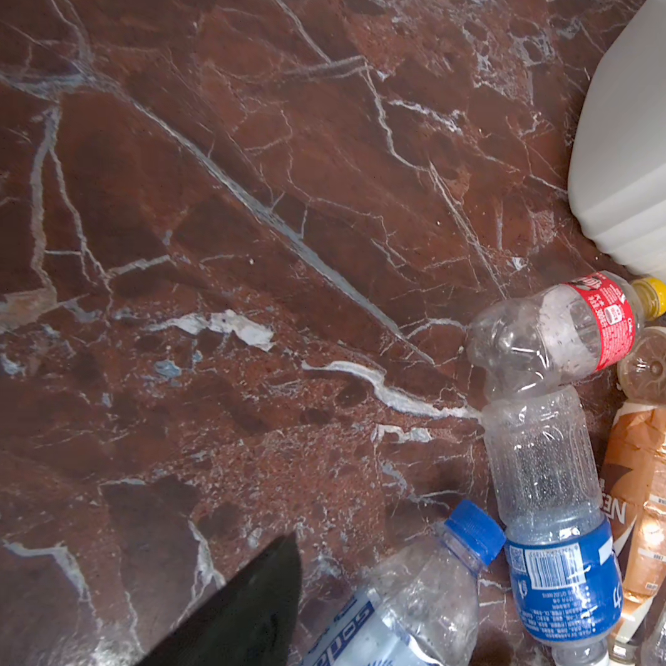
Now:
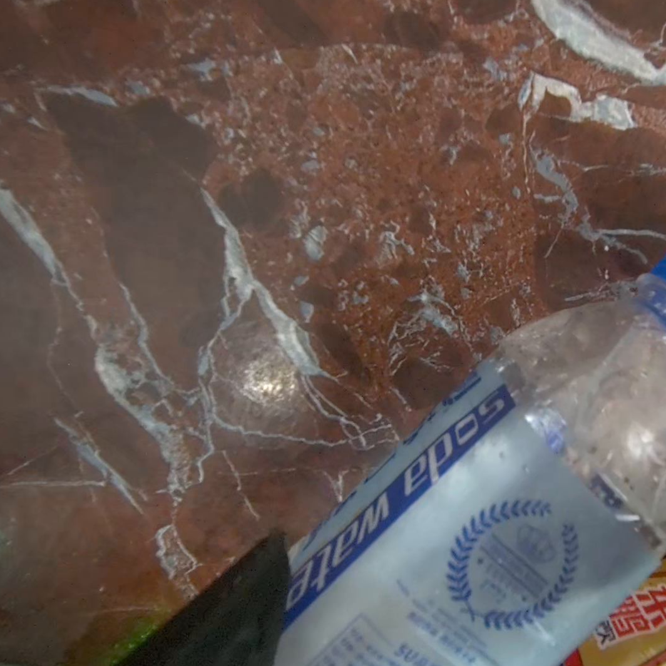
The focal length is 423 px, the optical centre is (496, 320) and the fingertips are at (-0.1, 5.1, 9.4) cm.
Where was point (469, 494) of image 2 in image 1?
[351, 664]
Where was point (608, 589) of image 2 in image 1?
out of view
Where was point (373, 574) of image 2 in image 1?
out of view
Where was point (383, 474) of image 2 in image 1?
out of view
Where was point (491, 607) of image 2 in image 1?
out of view
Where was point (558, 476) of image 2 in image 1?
[395, 645]
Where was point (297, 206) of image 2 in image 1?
[245, 518]
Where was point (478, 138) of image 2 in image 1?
[350, 461]
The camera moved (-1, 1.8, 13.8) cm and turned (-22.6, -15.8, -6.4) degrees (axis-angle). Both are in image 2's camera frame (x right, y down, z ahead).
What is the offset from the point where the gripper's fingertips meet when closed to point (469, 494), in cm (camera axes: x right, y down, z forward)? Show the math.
Match in image 1: (351, 664)
Lens distortion: small, but non-square pixels can throw off triangulation
Depth by eye: about 8.8 cm
Right of the camera: about -0.6 cm
Down from the camera: about 3.4 cm
Offset = (right, down, depth) - fingertips = (-0.6, 3.4, 8.8) - (-0.1, 5.1, 9.4) = (-0.5, -1.7, -0.6) cm
Between the fingers? maybe
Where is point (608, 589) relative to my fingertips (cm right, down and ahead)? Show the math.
Match in image 1: out of view, so can't triangulate
Depth by eye: about 9.8 cm
Right of the camera: about 2.6 cm
Down from the camera: about 5.8 cm
Offset = (right, down, depth) - fingertips = (2.6, 5.8, 9.8) - (-0.1, 5.1, 9.4) = (2.7, 0.7, 0.4) cm
Between the fingers? maybe
